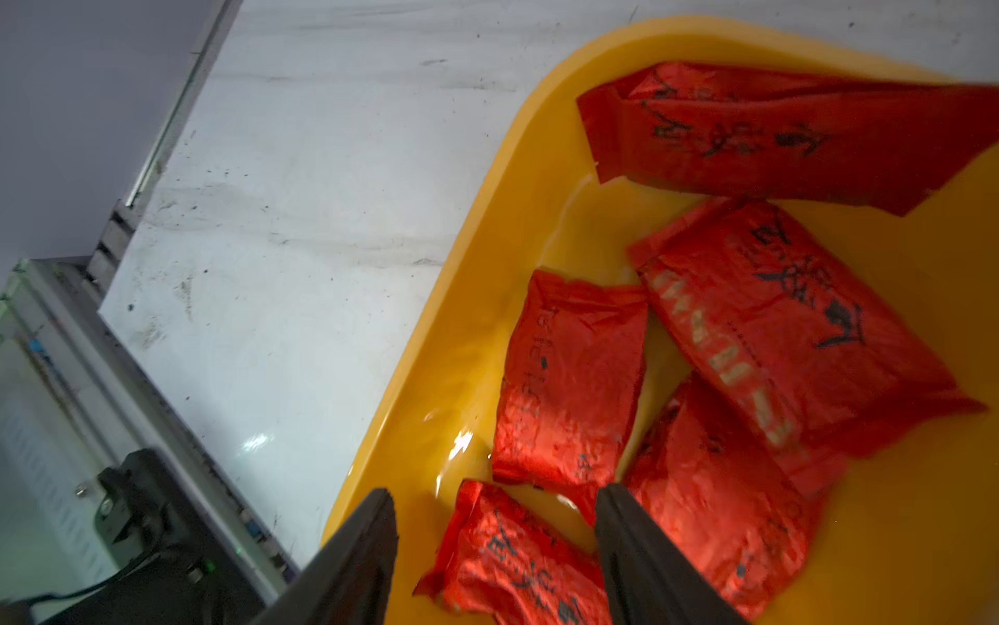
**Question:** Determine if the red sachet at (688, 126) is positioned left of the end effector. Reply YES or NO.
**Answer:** NO.

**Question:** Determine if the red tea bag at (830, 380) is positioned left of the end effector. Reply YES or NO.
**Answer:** NO.

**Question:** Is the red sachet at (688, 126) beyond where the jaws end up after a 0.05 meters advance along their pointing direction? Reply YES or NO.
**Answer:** YES.

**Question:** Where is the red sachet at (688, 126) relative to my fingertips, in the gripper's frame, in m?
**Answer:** Move the gripper 0.063 meters right, 0.085 meters up and 0.064 meters forward.

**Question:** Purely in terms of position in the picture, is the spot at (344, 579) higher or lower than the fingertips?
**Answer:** In the picture, the spot at (344, 579) appears lower than the fingertips.

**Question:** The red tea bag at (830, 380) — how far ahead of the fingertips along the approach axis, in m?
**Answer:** Looks like 0.027 meters.

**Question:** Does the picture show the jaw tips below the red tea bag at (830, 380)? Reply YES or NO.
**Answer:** YES.

